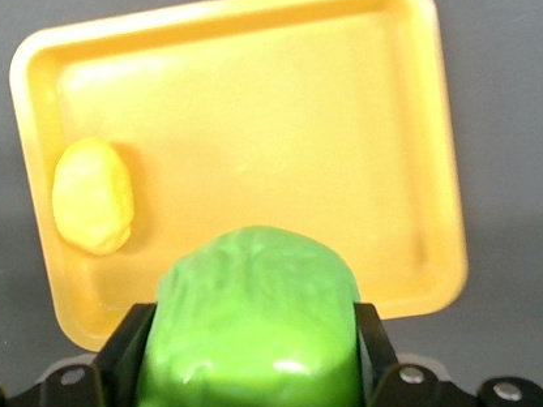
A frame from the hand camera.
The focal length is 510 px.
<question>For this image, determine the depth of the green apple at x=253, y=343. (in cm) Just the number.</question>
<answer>13.1</answer>
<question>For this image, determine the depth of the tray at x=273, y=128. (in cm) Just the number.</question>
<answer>41.5</answer>
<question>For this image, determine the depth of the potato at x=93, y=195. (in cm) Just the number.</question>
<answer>37.5</answer>
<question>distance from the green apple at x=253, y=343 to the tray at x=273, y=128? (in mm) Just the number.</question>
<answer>293</answer>
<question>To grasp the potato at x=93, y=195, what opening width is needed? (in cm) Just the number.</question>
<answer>5.9</answer>
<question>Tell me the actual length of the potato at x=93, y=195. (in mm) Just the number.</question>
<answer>86</answer>
